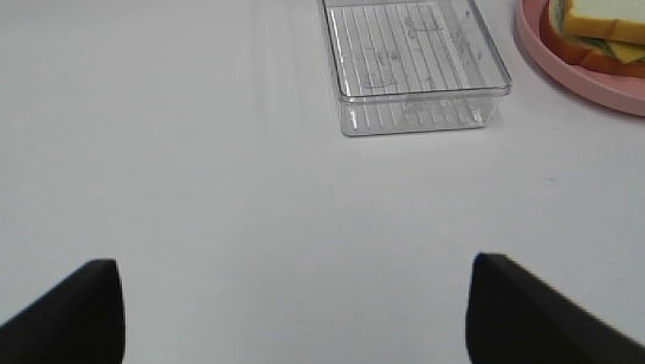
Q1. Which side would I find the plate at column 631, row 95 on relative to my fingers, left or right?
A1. right

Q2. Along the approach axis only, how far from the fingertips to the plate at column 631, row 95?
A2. around 349 mm

